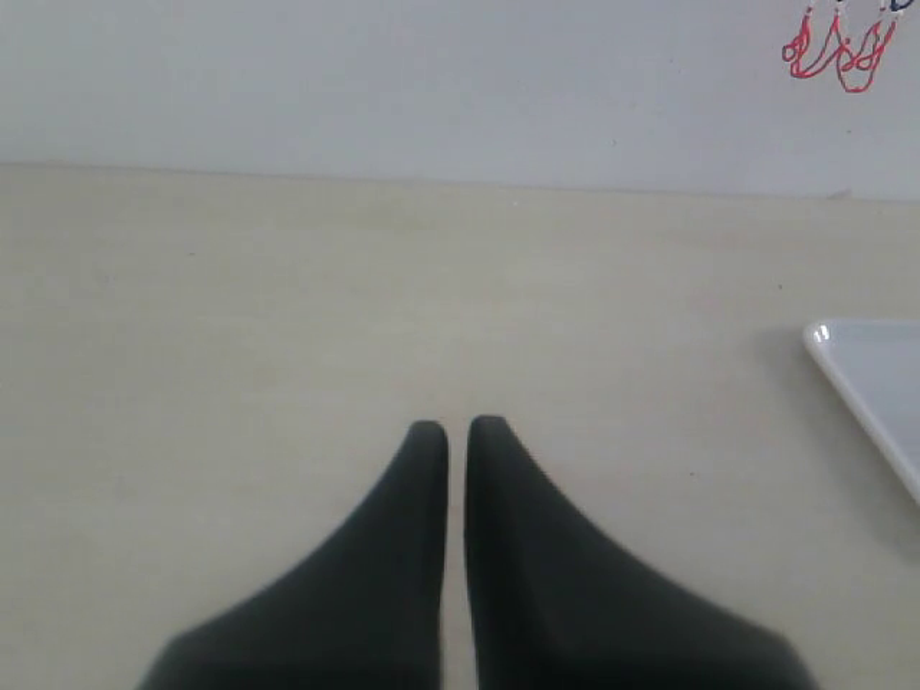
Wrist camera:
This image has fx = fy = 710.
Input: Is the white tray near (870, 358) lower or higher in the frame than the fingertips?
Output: Higher
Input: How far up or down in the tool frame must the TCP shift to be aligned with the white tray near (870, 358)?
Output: Down by 0.117 meters
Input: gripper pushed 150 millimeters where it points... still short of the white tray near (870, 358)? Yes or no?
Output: Yes
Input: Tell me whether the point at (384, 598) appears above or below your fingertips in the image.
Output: Below
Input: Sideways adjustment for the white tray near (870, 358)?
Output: Right by 0.264 meters
